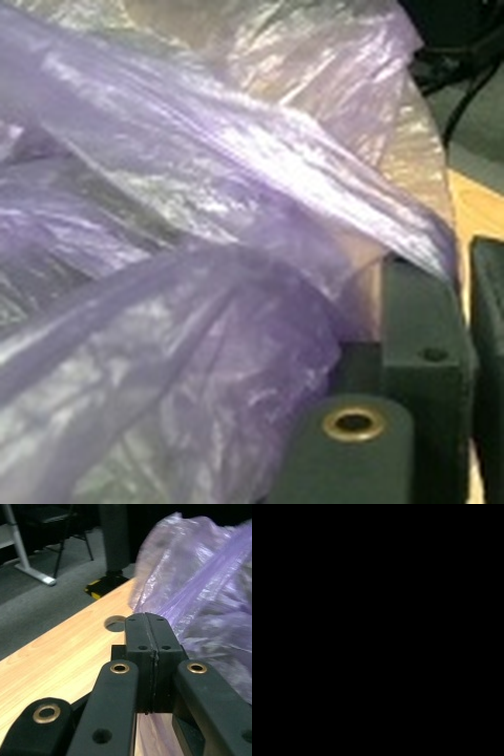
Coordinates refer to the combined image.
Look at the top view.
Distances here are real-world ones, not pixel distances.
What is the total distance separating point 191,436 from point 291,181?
0.041m

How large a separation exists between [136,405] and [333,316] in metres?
0.032

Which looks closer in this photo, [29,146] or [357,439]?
[357,439]

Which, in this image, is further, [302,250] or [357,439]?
[302,250]

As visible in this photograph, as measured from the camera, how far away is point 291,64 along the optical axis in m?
0.138

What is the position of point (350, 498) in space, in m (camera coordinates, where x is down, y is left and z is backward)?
(0.019, -0.008, -0.058)

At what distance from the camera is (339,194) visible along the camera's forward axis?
11.3cm

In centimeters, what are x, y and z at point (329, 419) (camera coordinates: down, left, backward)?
(1.5, -0.7, -6.8)

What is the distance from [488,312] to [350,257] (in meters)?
0.033

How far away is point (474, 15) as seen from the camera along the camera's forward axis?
5.167 feet

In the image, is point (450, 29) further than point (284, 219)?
Yes

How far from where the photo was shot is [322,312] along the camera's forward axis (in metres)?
0.119

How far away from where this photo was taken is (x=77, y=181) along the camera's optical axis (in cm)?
15.1

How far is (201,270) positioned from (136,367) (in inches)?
0.72

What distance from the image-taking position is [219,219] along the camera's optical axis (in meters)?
0.129

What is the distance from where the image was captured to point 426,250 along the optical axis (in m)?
0.105

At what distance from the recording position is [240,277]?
12.2cm
